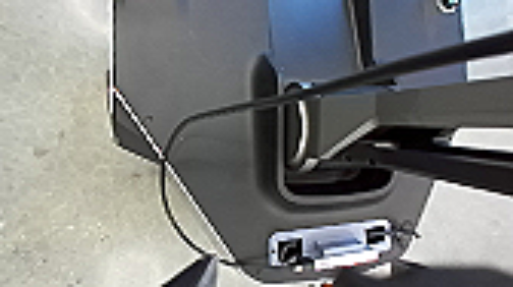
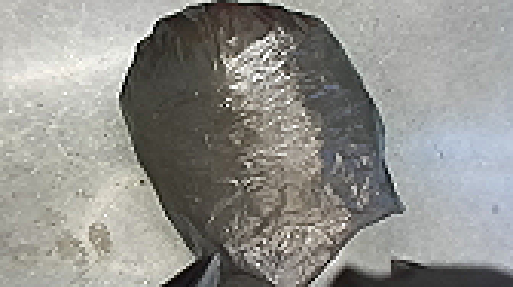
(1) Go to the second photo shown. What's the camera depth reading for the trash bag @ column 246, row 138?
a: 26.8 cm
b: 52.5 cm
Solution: a: 26.8 cm
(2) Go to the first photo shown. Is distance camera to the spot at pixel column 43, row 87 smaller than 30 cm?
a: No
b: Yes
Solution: a: No
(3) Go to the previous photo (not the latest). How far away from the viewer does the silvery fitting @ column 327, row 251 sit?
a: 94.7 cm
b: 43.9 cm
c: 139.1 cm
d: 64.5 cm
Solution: b: 43.9 cm
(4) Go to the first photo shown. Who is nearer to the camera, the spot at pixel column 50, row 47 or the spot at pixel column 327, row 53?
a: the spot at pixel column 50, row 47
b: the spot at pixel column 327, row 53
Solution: b: the spot at pixel column 327, row 53
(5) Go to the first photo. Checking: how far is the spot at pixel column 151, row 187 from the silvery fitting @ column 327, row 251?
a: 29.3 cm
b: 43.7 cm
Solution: b: 43.7 cm
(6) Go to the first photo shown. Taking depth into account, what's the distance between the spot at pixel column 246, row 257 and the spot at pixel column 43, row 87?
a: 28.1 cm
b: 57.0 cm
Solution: b: 57.0 cm
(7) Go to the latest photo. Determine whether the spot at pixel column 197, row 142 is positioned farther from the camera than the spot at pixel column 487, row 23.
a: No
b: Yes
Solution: a: No
